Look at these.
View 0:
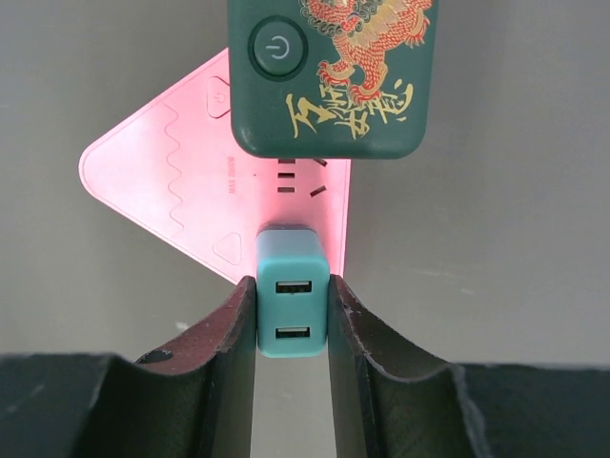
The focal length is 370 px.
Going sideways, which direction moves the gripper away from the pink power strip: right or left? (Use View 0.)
right
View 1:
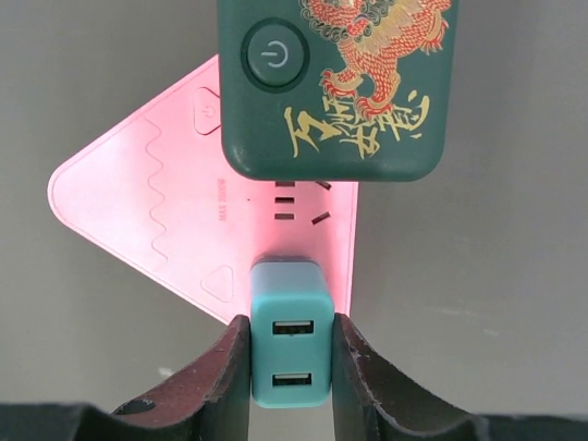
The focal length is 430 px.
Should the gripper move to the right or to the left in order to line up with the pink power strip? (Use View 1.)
left
